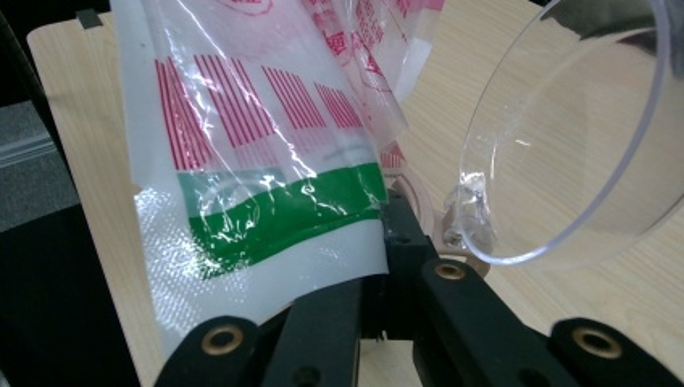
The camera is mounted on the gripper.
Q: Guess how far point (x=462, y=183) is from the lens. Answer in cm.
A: 13 cm.
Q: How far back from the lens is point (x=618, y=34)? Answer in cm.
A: Around 10 cm.
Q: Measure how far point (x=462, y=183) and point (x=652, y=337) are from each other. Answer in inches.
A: My estimate is 7 in.
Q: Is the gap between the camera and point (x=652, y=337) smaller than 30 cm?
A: Yes
